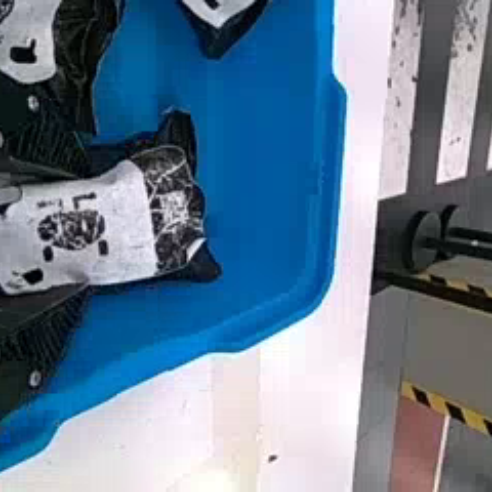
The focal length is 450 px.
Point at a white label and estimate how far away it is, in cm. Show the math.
Position in the image: (66, 236)
Opposite edges: (56, 183), (66, 283)
Span in the image = √((66 - 56)² + (283 - 183)²) = 100 px
Actual span ≈ 4.1 cm
Depth = focal length · actual span / span in the image = 450 · 4.1 / 100 = 18.4 cm
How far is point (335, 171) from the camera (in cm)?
23.0
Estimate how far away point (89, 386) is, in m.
0.162
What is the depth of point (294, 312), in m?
0.230
